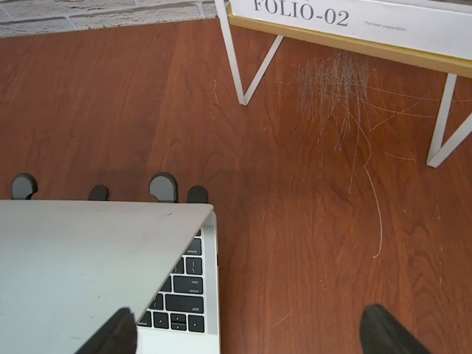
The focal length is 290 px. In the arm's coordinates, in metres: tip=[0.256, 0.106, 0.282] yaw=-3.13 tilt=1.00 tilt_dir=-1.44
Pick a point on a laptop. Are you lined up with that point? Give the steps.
Laptop: pixel (35, 269)
Where the gripper would land, going straight down: (294, 336)
Gap right in the image ≈ -0.149 m
Gap up in the image ≈ 0.030 m
Image right, in the arm's axes = (cos(yaw), sin(yaw)) = (cos(-3.13), sin(-3.13)) = (-1.000, -0.012)
Image up, in the arm's axes = (-sin(yaw), cos(yaw)) = (0.012, -1.000)
Move = gap right × image right + gap up × image up = -0.149 × (-1.000, -0.012) + 0.030 × (0.012, -1.000) = (0.149, -0.028) m
Target = tip + move = (0.256, 0.106) + (0.149, -0.028) = (0.405, 0.078) m
Length of the move = √(0.149² + (-0.028)²) = 0.152 m
Lined up (within 0.02 m)? 0.152 ≥ 0.02, so no
